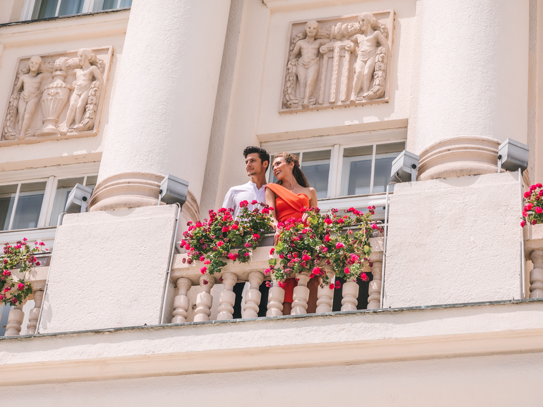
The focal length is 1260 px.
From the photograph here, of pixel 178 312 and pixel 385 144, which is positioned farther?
pixel 385 144

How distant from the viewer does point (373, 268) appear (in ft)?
35.9

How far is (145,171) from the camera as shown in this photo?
12.4m

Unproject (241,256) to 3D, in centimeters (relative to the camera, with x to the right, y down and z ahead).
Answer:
(-26, 46, 1111)

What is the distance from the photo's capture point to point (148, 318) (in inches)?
440

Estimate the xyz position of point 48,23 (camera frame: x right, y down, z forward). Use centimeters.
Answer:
(-264, -214, 1492)

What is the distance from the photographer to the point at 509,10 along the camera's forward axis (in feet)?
41.0

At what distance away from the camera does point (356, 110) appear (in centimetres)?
1332

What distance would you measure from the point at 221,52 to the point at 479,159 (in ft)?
11.8

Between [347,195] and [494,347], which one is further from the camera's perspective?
[347,195]

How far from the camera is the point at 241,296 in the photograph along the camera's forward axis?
1153cm

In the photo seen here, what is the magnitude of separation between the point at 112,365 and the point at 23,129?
14.1ft

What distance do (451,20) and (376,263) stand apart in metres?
2.87

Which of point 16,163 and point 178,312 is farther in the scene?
point 16,163

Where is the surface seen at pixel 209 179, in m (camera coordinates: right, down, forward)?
(-0.65, -0.25, 13.22)

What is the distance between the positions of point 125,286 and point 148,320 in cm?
49

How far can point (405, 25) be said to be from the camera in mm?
13769

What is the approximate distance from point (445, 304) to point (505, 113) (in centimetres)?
235

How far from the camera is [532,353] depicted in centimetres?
1004

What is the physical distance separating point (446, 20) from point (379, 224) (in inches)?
99.6

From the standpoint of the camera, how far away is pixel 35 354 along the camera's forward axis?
1108 centimetres
